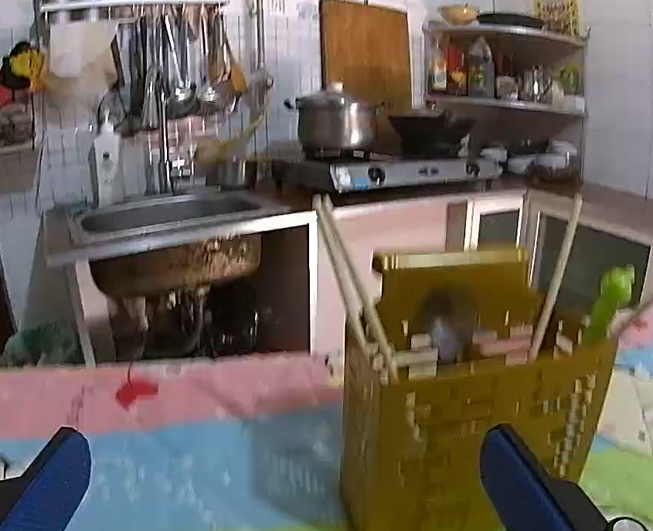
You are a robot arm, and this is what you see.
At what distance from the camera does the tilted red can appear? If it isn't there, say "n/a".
n/a

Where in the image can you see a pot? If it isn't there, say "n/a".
(337, 123)

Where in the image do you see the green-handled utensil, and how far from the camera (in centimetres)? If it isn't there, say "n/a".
(611, 304), 23 cm

